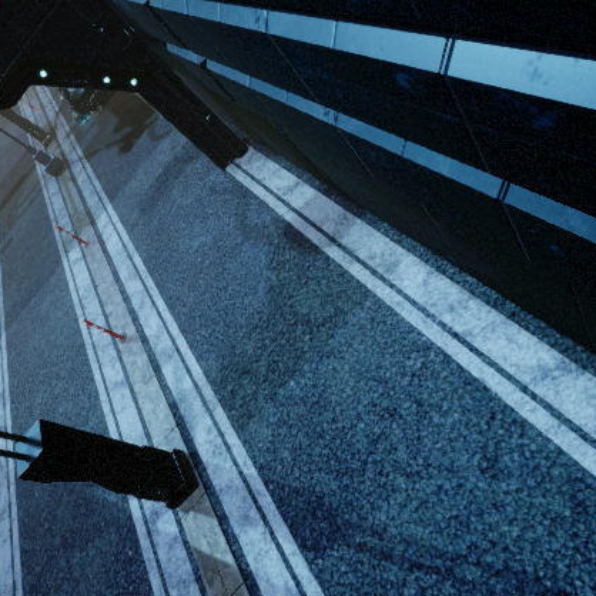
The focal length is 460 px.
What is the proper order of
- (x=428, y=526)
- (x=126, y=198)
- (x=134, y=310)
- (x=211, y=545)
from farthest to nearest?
(x=126, y=198) > (x=134, y=310) > (x=211, y=545) > (x=428, y=526)

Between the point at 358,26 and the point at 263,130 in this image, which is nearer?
the point at 358,26

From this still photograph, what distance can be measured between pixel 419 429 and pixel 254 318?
122 inches

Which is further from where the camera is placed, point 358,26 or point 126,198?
point 126,198

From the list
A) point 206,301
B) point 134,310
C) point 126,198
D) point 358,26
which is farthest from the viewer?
point 126,198

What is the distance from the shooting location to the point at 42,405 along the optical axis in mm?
9803

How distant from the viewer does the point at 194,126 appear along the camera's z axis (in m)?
8.79

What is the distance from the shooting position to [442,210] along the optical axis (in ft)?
11.3

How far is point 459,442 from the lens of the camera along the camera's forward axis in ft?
16.7

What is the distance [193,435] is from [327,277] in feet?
10.6

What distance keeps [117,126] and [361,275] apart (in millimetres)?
11840

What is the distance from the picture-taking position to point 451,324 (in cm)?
566

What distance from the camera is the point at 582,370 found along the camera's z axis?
15.8 feet

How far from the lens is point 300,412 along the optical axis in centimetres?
623

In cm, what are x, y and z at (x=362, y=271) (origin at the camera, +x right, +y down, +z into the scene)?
(88, -39, 664)

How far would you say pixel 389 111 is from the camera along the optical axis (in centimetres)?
255

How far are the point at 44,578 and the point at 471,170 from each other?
29.6ft

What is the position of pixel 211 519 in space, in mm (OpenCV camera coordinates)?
(-1202, 2992, 6245)

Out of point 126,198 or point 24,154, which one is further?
point 24,154

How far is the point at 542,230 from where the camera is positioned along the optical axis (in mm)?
2504

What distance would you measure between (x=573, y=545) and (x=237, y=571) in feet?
11.8

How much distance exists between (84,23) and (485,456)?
26.5 feet

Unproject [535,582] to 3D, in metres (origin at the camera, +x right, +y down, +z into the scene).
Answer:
(1.98, 2.41, 4.36)
